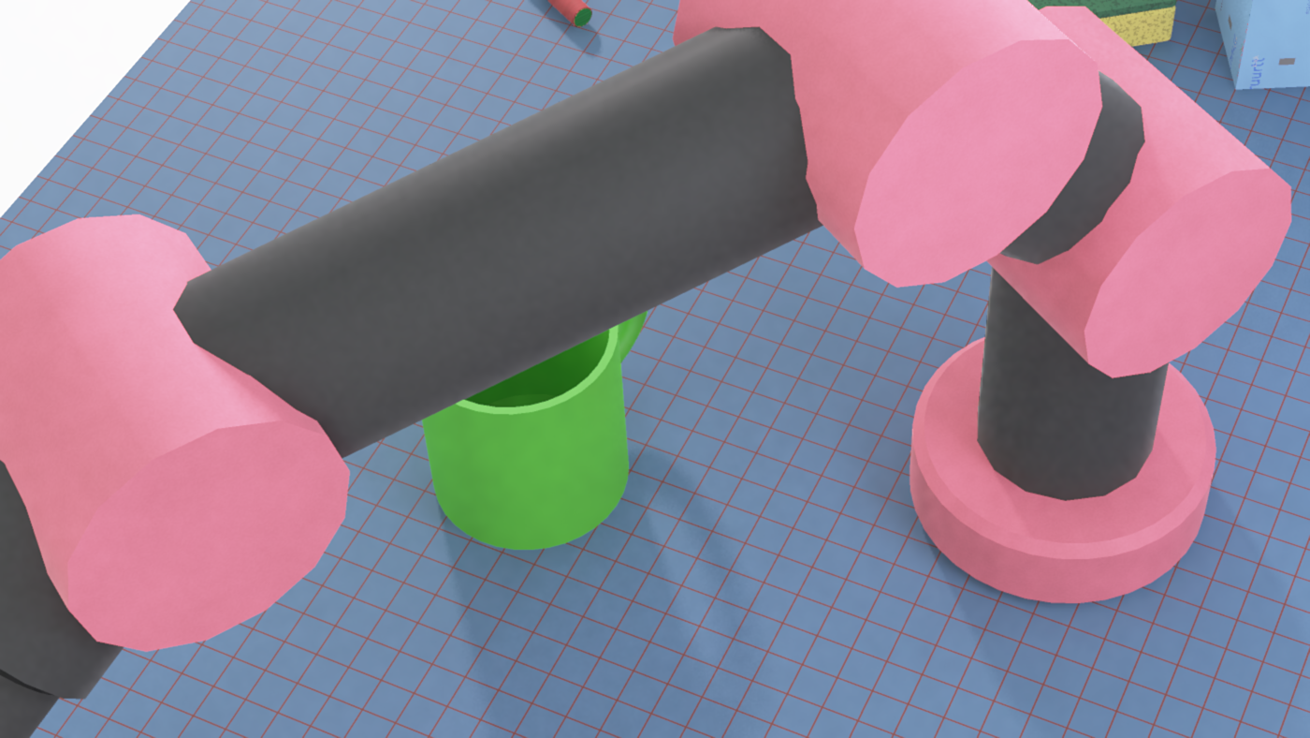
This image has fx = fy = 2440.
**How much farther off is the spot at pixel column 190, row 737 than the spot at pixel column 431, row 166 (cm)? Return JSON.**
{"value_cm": 18.4}

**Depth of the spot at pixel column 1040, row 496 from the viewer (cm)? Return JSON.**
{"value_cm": 87.2}

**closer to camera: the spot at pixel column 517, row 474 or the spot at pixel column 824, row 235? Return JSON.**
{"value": "spot at pixel column 517, row 474"}

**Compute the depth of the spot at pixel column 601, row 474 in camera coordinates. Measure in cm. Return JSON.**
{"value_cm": 89.6}

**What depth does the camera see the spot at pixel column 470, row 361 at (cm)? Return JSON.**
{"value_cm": 66.6}

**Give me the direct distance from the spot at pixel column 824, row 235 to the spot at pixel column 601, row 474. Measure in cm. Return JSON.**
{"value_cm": 17.0}

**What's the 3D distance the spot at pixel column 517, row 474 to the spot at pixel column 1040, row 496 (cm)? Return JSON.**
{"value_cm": 18.7}

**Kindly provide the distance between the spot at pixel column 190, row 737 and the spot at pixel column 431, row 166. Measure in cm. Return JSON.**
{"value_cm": 28.1}

